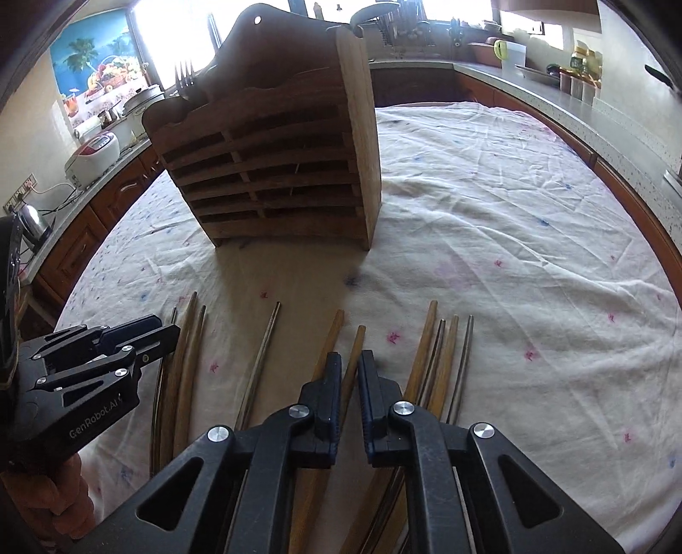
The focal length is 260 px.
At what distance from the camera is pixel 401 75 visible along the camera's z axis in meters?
0.840

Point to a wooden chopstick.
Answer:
(356, 354)

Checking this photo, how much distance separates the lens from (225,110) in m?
0.114

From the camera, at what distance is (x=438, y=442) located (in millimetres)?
59

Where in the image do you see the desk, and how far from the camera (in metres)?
(533, 256), 0.153 metres

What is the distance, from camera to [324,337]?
0.146 m

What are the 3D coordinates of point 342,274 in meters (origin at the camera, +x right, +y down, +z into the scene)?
(-0.002, -0.011, 0.171)

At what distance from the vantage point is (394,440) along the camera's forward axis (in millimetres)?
68

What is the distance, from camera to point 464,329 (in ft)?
0.438

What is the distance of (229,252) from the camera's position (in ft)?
0.680

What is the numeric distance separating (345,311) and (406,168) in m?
0.165

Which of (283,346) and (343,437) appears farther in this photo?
(283,346)

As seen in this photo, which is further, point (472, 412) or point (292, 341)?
point (292, 341)

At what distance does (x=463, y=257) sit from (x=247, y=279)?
0.153m

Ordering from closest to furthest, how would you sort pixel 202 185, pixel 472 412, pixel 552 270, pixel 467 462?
pixel 467 462
pixel 472 412
pixel 552 270
pixel 202 185

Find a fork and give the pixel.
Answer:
(184,81)

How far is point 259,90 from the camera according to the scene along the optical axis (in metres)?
0.104

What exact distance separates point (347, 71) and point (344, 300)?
13.1cm

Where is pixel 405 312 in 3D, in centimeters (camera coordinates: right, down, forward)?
(3.4, 1.2, 14.7)

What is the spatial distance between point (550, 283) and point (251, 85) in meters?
0.218
